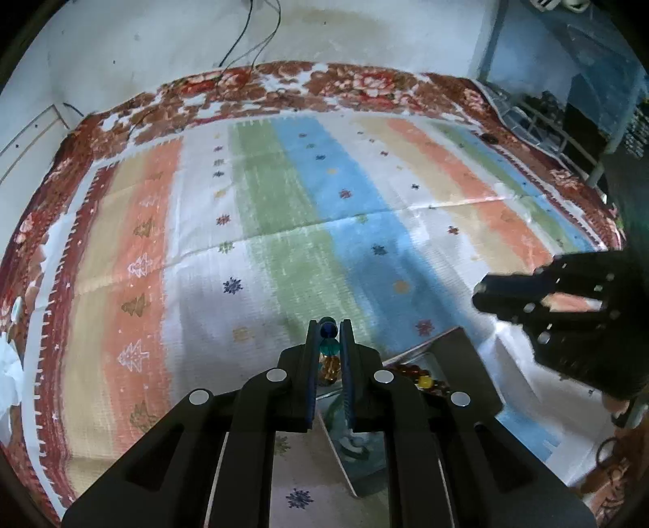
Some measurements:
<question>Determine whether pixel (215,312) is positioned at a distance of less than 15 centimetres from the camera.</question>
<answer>No.</answer>
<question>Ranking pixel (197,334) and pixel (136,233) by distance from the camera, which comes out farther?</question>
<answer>pixel (136,233)</answer>
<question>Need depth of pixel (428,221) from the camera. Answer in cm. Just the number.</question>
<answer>37.6</answer>
